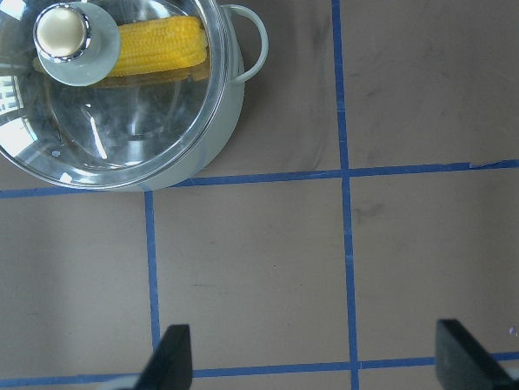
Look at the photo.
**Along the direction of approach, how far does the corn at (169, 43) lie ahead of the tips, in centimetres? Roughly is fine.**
25 centimetres

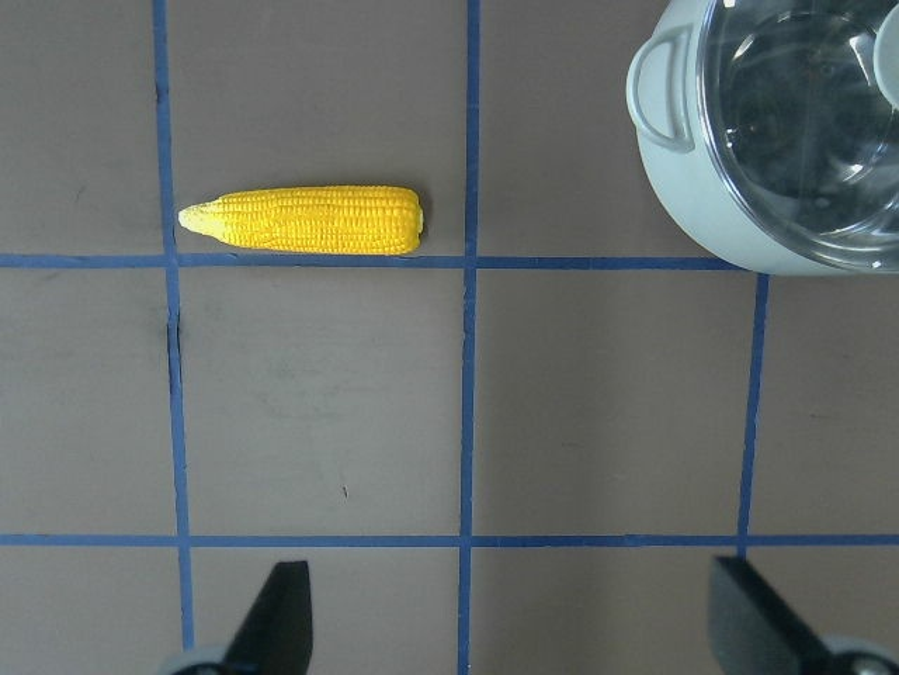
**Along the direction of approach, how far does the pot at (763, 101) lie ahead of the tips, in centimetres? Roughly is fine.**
33 centimetres

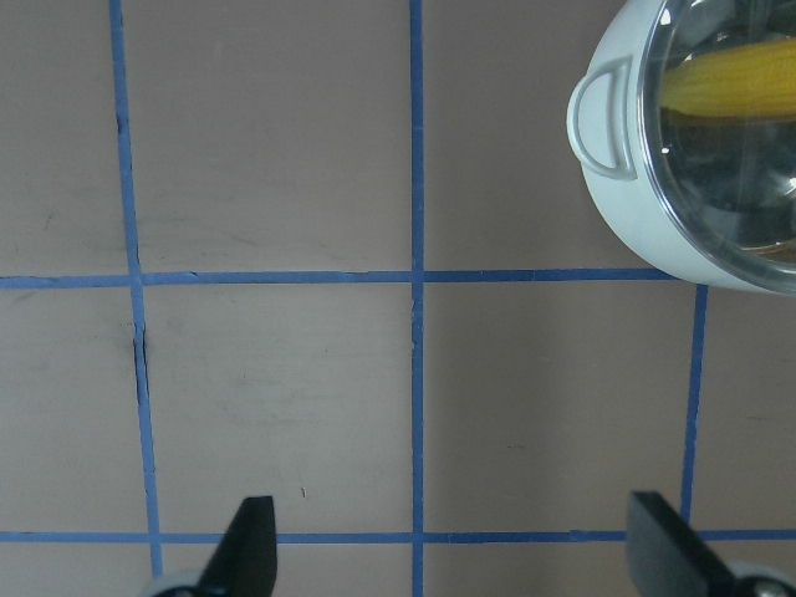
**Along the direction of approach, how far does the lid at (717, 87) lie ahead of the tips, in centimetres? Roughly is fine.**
24 centimetres

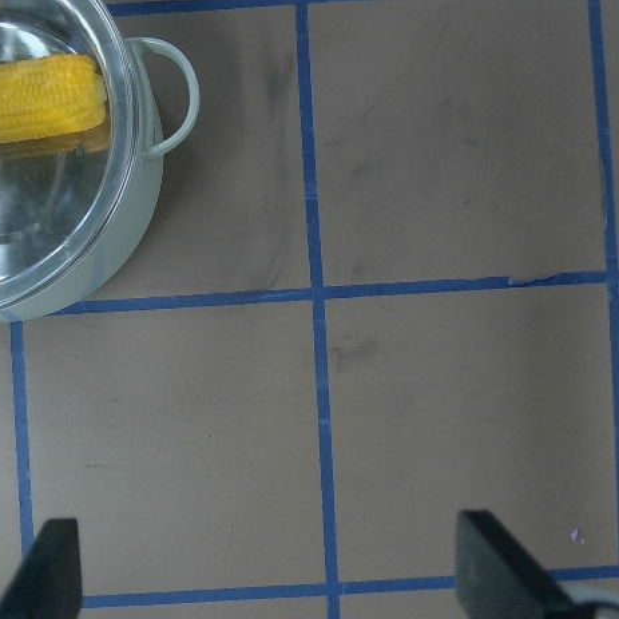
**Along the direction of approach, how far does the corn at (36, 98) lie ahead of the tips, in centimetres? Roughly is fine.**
26 centimetres

